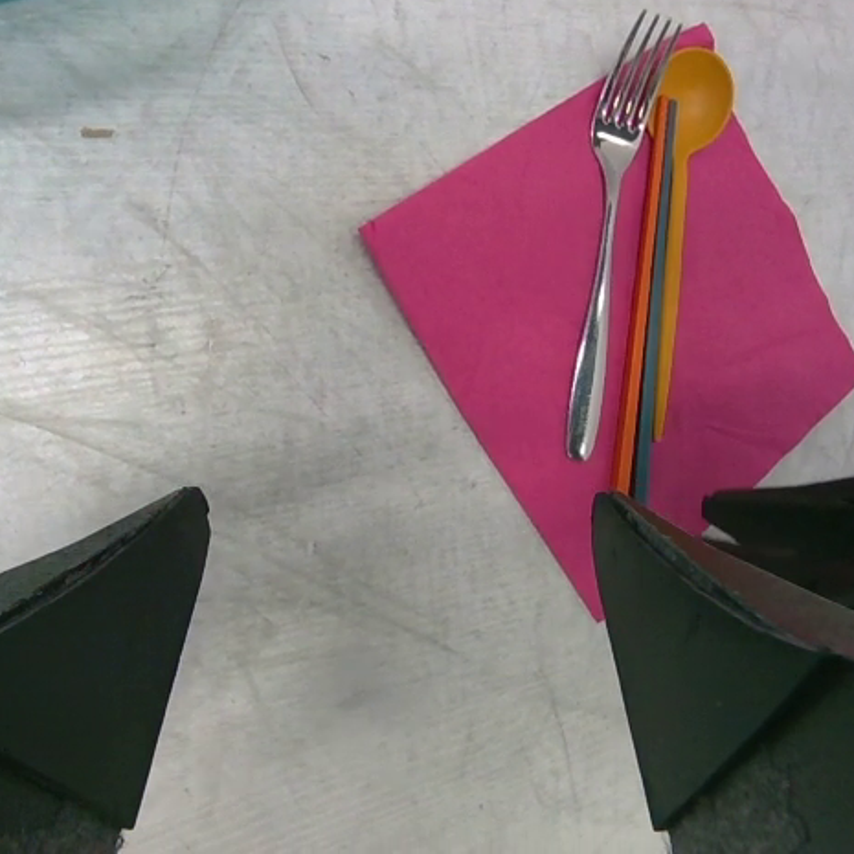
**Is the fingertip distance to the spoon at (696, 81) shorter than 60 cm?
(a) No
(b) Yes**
(b)

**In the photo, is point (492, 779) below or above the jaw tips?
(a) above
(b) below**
(b)

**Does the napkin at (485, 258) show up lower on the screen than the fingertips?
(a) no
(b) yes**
(a)

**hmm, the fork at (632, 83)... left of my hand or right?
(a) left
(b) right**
(b)

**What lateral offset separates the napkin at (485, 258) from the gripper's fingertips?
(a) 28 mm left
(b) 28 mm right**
(b)

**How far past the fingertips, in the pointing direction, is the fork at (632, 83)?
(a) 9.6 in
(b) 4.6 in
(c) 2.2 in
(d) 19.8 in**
(a)

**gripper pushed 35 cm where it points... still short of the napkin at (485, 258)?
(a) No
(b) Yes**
(a)

